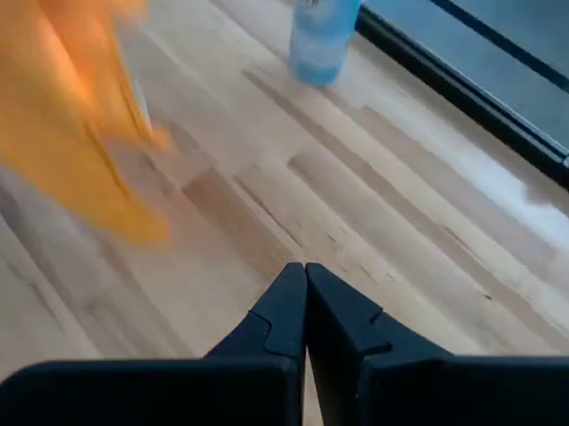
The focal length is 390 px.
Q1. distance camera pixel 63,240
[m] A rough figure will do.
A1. 0.32 m

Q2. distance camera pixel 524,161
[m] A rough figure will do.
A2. 0.39 m

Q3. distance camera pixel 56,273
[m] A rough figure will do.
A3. 0.31 m

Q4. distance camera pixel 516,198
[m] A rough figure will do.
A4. 0.37 m

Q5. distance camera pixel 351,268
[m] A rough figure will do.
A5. 0.33 m

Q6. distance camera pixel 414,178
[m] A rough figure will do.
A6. 0.37 m

